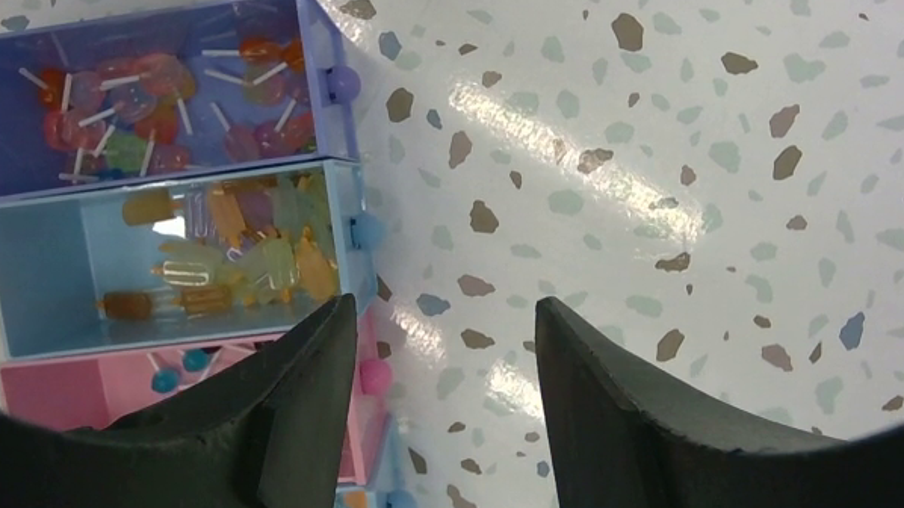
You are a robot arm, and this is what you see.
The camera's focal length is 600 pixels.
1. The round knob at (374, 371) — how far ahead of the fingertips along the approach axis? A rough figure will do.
The forward distance from the fingertips along the approach axis to the round knob at (374, 371) is 6 cm.
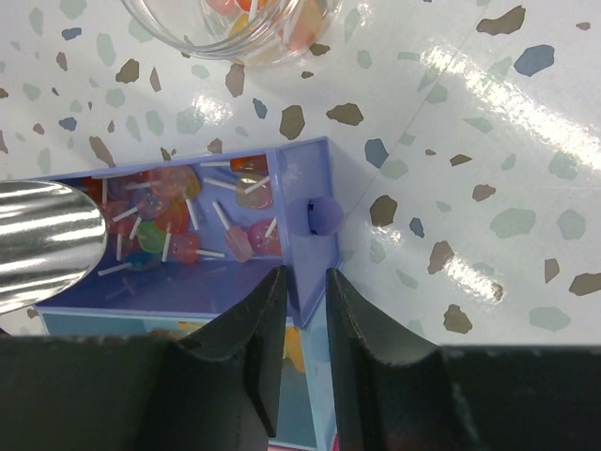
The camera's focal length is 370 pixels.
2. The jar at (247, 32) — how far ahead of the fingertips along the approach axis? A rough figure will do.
The forward distance from the fingertips along the approach axis to the jar at (247, 32) is 6 cm.
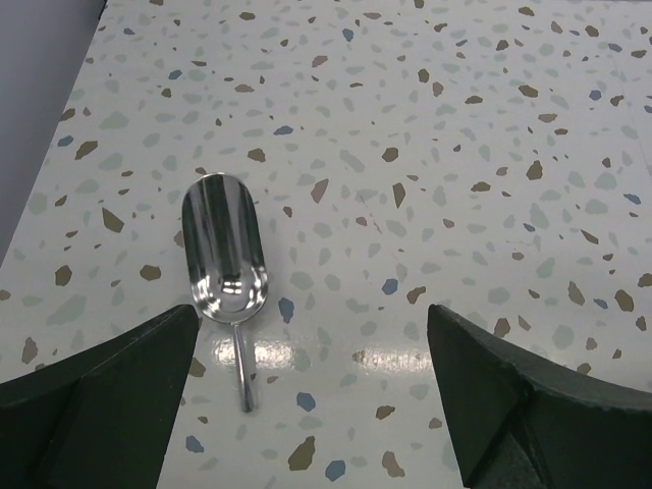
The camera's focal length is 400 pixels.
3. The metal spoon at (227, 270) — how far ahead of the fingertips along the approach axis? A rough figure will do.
The forward distance from the fingertips along the approach axis to the metal spoon at (227, 270) is 10 cm.
